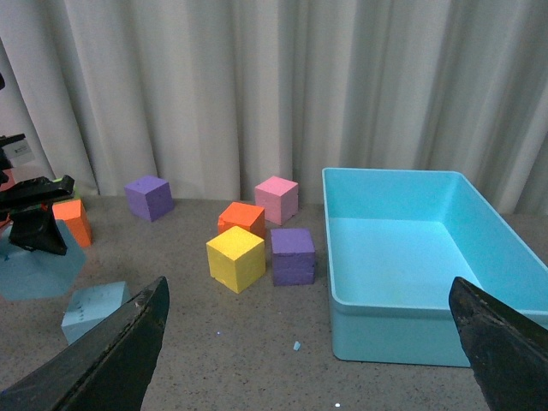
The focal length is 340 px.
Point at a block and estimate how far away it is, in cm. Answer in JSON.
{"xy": [236, 260], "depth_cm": 45.3}
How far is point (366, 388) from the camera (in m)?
0.358
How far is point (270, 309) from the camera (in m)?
0.454
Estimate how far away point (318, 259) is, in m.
0.546
